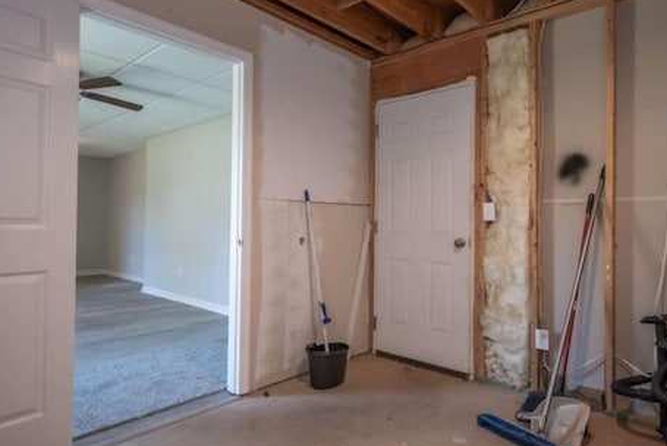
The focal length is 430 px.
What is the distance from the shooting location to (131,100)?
15.0ft

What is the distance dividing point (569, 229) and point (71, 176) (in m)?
2.74

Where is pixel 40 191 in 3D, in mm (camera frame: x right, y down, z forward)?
(-1252, -136, 1833)

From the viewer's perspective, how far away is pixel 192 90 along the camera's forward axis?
420 centimetres

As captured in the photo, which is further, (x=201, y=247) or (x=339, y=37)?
(x=201, y=247)

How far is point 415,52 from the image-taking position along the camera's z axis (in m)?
3.29

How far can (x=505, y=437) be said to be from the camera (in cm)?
213

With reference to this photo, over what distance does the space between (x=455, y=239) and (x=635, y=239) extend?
3.49 ft

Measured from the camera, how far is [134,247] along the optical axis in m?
7.61

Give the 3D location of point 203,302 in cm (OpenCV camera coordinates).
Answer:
(-165, 101, 544)

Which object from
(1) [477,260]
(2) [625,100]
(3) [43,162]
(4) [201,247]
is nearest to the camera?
(3) [43,162]

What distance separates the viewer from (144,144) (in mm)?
7062

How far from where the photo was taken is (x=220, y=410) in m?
2.46

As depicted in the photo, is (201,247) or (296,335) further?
(201,247)

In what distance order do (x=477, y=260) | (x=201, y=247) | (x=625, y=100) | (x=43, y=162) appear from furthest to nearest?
(x=201, y=247)
(x=477, y=260)
(x=625, y=100)
(x=43, y=162)

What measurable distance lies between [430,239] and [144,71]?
280 cm

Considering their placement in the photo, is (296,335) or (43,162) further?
(296,335)

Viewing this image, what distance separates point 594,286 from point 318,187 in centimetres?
188

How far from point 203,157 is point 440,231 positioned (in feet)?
11.7

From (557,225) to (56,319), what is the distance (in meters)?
2.77

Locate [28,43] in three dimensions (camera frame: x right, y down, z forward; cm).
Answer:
(-127, -75, 177)

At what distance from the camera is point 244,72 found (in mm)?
2669

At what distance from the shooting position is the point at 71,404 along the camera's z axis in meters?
1.94
